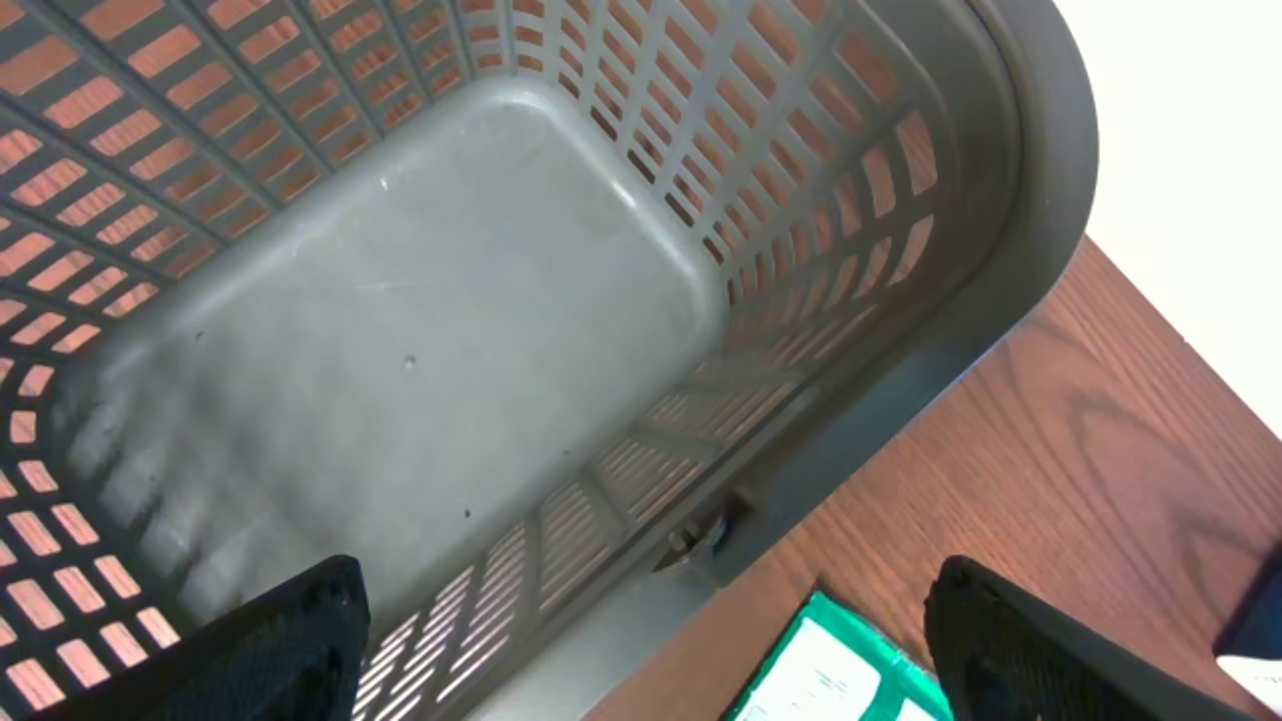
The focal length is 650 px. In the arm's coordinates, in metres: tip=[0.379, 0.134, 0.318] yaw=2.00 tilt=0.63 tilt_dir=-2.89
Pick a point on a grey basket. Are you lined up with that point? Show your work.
Grey basket: pixel (451, 371)
Where the gripper would land if lowered straight down: (576, 497)
Error right in the image ≈ -0.080 m
Error up in the image ≈ 0.077 m
Image right, in the arm's axes = (cos(yaw), sin(yaw)) = (cos(2.00), sin(2.00)) = (-0.416, 0.909)
Image up, in the arm's axes = (-sin(yaw), cos(yaw)) = (-0.909, -0.416)
Move = error right * image right + error up * image up = -0.080 * (-0.416, 0.909) + 0.077 * (-0.909, -0.416) = (-0.037, -0.105) m
Target = tip + move = (0.379, 0.134) + (-0.037, -0.105) = (0.342, 0.029) m
Distance to move = sqrt((-0.037)^2 + (-0.105)^2) = 0.111 m
Lined up (within 0.02 m)? 0.111 >= 0.02, so no
